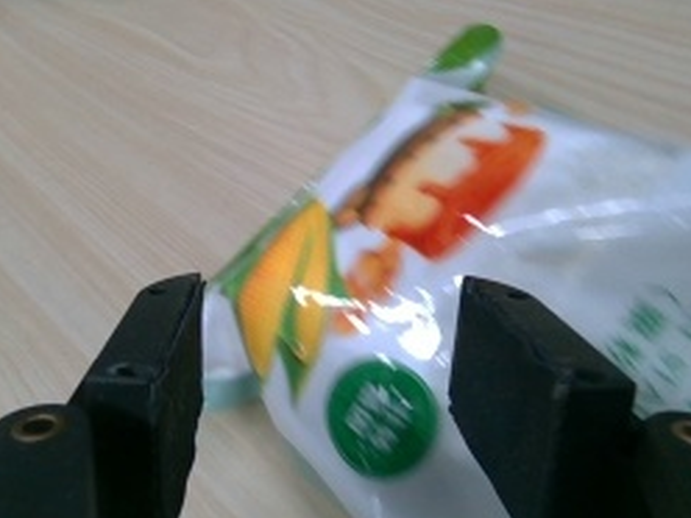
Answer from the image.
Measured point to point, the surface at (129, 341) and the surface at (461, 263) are 8 cm apart.
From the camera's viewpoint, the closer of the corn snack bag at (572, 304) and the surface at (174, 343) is the surface at (174, 343).
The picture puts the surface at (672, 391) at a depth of 13 cm.
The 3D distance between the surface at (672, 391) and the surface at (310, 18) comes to 20 cm.
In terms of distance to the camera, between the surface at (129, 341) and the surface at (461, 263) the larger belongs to the surface at (461, 263).
